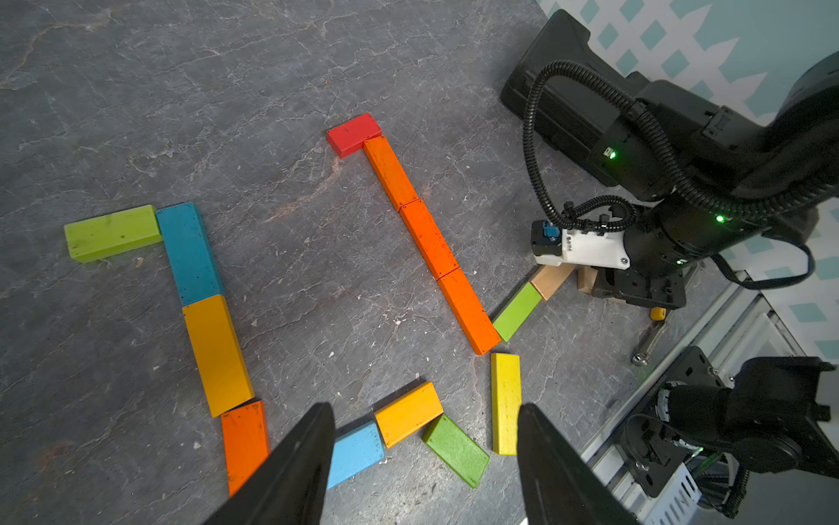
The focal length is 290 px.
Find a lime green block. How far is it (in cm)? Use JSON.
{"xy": [112, 234], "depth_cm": 25.0}
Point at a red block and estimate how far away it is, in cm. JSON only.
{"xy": [345, 137], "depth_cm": 34.6}
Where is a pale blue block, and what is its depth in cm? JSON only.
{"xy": [359, 451], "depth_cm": 25.2}
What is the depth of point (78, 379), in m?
0.227
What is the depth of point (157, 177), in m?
0.288
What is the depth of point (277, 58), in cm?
37.2
